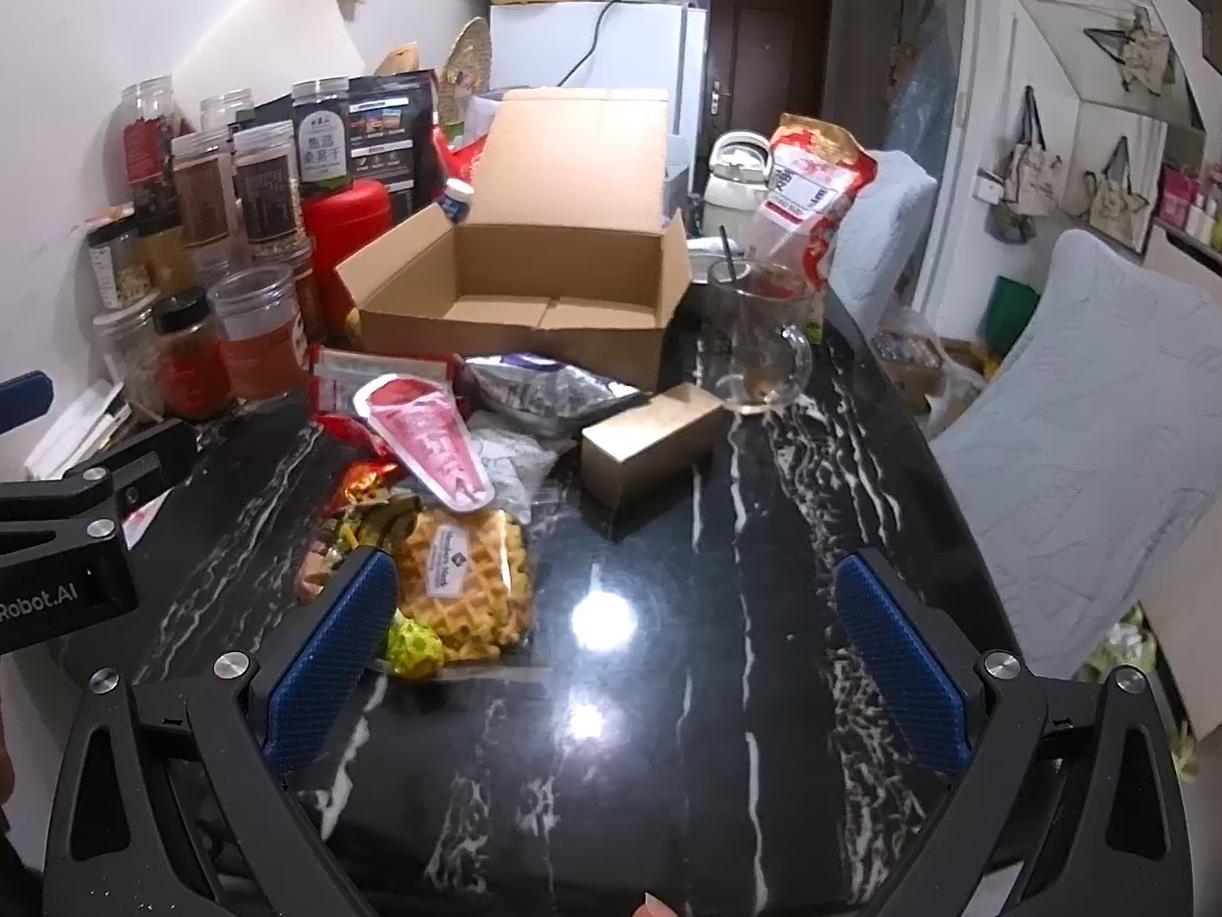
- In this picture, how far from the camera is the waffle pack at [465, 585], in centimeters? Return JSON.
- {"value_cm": 24.3}
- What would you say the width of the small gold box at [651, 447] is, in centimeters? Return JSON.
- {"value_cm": 5.6}
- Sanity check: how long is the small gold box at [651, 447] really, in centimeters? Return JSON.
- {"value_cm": 11.0}
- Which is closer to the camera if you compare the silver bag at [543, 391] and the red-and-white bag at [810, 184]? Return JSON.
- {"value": "silver bag"}
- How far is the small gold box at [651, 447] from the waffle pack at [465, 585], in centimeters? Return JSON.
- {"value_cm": 14.0}
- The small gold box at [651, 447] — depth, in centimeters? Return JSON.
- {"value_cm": 32.4}
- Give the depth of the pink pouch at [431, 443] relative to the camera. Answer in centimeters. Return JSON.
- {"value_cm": 30.6}
